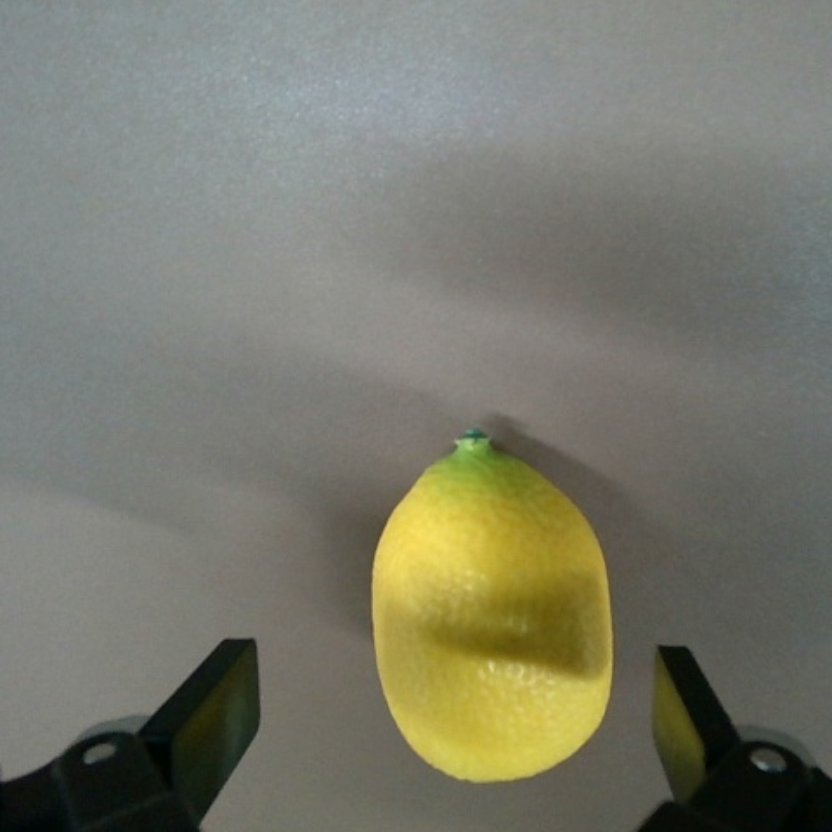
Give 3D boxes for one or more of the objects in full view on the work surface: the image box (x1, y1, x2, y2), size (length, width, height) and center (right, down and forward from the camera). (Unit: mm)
1. yellow lemon: [373, 430, 612, 782], [70, 57, 61], [20, 44, 176] mm

